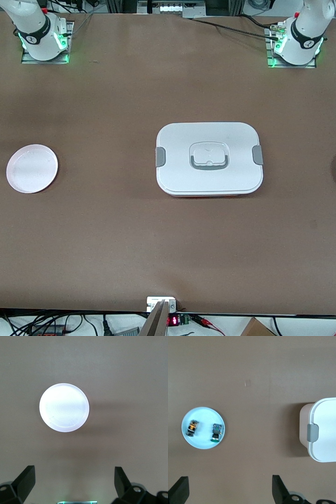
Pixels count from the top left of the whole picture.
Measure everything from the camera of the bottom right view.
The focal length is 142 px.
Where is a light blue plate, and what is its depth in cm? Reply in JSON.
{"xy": [203, 413], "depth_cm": 61.4}
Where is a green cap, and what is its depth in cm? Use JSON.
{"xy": [215, 440], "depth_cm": 61.0}
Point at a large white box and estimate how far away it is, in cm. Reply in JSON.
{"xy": [331, 416], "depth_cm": 48.4}
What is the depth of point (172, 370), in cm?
58.2
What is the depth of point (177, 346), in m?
0.57
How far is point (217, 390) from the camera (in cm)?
60.4
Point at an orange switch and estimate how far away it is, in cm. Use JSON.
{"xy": [192, 427], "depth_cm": 58.5}
